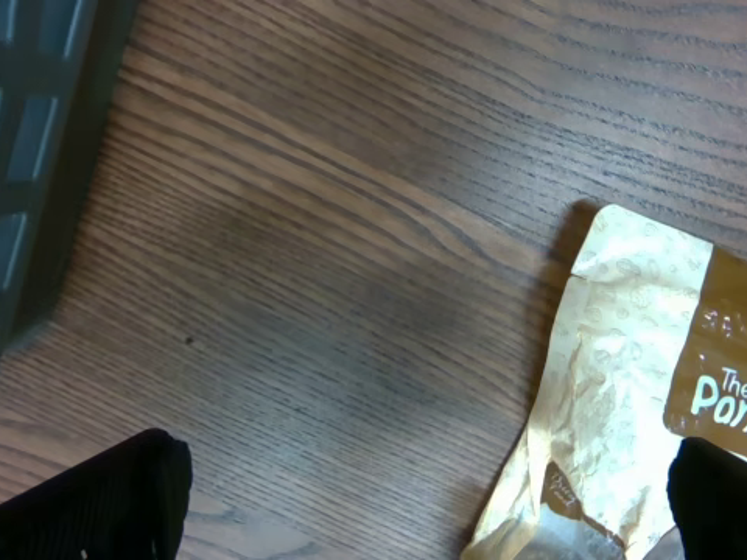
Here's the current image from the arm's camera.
**What's the along-axis gap between the gripper tips and the brown pouch?**
That'd be 7.4 cm.

**For the brown pouch, what's the left/right correction for the gripper?**
It comes to 9.7 cm right.

